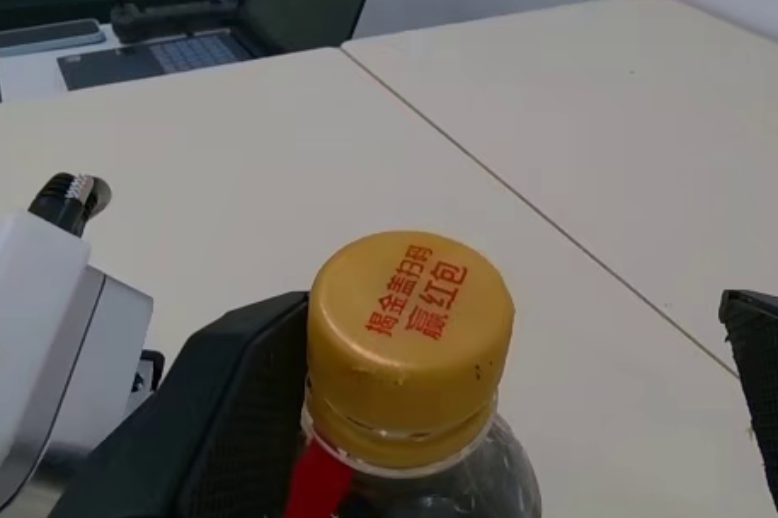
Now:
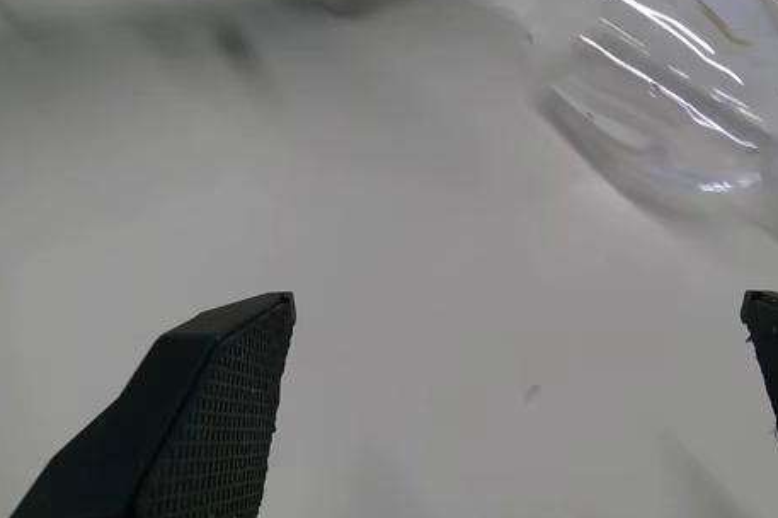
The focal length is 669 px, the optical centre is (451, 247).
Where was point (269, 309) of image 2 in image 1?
on the gripper
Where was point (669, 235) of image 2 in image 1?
out of view
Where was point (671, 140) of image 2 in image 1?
out of view
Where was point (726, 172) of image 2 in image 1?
out of view
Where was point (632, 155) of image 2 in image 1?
out of view
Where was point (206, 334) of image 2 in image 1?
on the gripper
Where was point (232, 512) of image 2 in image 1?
on the gripper
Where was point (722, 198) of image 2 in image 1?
out of view
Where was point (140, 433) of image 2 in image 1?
on the gripper
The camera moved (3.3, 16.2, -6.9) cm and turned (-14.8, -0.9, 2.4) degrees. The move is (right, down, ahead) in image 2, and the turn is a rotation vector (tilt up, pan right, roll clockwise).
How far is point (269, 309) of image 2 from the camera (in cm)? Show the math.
In image 1: it moves with the camera, so can't triangulate
Depth: about 9.5 cm
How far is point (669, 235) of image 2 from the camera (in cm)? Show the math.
In image 1: out of view, so can't triangulate
Depth: about 23.0 cm
